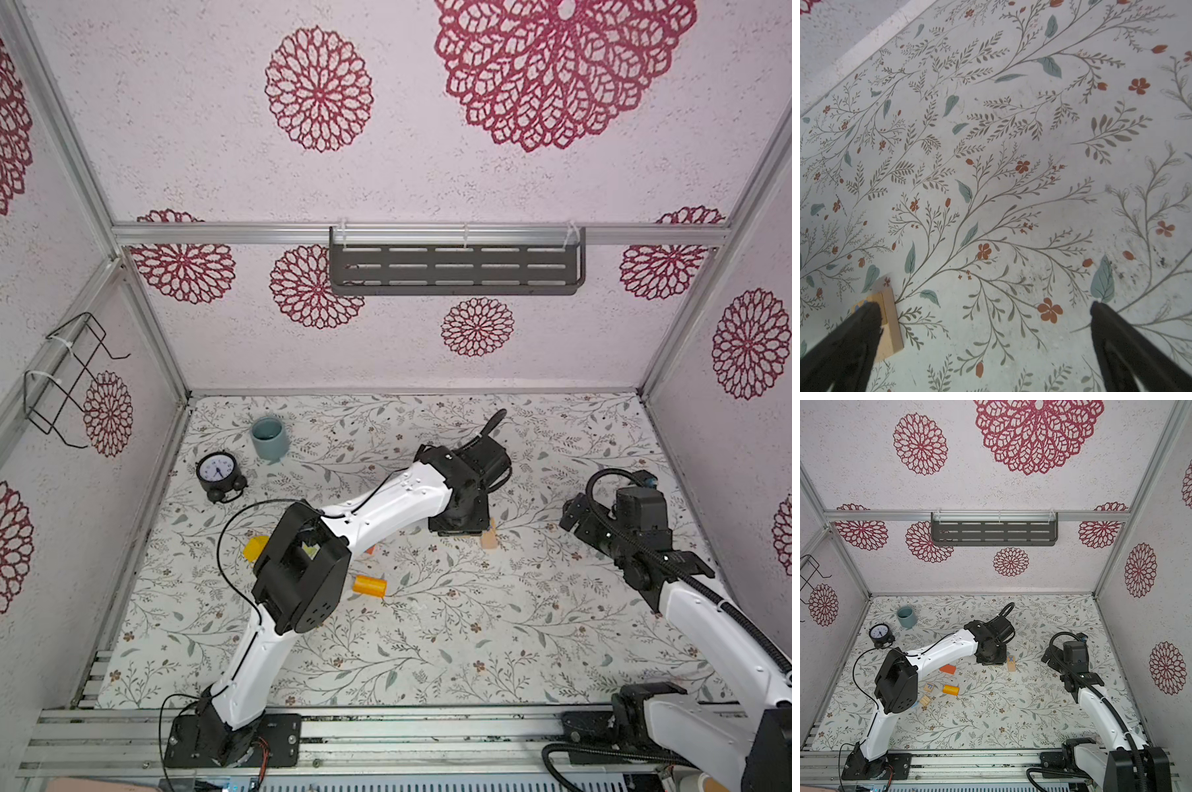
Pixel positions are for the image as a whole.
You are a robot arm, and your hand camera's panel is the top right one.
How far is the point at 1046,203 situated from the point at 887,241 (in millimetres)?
195

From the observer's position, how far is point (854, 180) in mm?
314

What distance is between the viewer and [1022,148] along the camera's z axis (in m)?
0.23

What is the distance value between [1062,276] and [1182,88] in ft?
0.61

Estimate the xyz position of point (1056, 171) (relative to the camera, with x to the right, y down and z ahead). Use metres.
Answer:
(0.058, -0.023, 0.217)

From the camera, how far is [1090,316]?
0.18 meters

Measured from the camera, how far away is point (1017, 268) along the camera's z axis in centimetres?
20.7

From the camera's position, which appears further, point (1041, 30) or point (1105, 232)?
point (1041, 30)

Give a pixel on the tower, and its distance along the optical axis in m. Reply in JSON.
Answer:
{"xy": [889, 322], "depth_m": 0.223}

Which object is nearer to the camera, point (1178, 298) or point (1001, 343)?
point (1178, 298)

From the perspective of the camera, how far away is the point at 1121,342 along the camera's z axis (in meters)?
0.08

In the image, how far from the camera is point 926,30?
1.127ft

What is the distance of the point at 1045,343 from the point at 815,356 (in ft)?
0.55

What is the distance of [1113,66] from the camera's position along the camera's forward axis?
0.731 feet

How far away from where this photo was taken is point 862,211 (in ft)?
0.96

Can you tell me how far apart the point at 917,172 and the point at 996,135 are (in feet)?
0.36

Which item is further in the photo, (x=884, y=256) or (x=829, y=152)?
(x=829, y=152)

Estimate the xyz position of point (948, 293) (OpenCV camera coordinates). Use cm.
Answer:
(-4.9, 9.2, 22.3)
